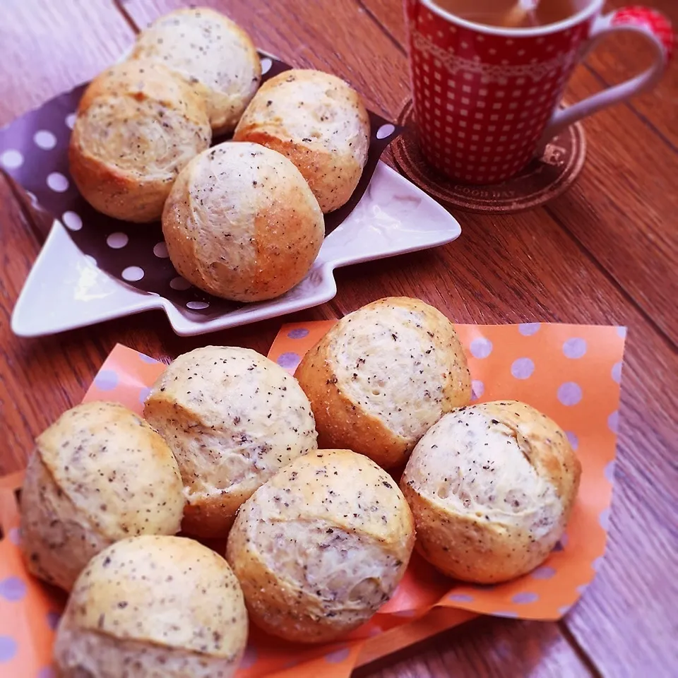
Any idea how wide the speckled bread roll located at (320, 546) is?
~7 centimeters

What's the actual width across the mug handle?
~4 centimeters

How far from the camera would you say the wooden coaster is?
~57 centimeters

